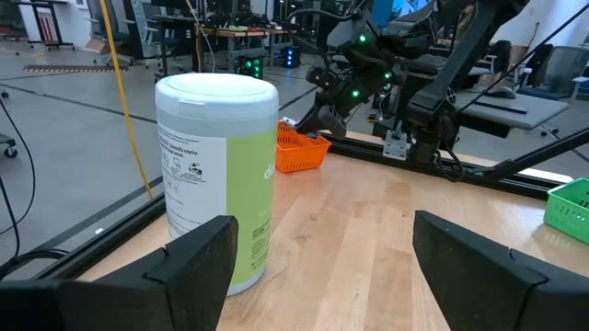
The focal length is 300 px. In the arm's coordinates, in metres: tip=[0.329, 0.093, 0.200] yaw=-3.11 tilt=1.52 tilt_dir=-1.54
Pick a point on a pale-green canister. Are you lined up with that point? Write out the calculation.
Pale-green canister: pixel (216, 175)
Going straight down, the gripper lands: below the picture
Offset right in the picture ≈ -0.074 m
Offset up in the picture ≈ 0.131 m
Picture right, in the arm's axes = (cos(yaw), sin(yaw)) = (cos(-3.11), sin(-3.11)) = (-1.000, -0.032)
Picture up, in the arm's axes = (-sin(yaw), cos(yaw)) = (0.032, -1.000)
Move = offset right × picture right + offset up × picture up = -0.074 × (-1.000, -0.032) + 0.131 × (0.032, -1.000) = (0.078, -0.129) m
Goal = tip + move = (0.329, 0.093) + (0.078, -0.129) = (0.407, -0.036) m
Distance to move = √(0.078² + (-0.129)²) = 0.151 m
Lined up (within 0.02 m)? 0.151 ≥ 0.02, so no
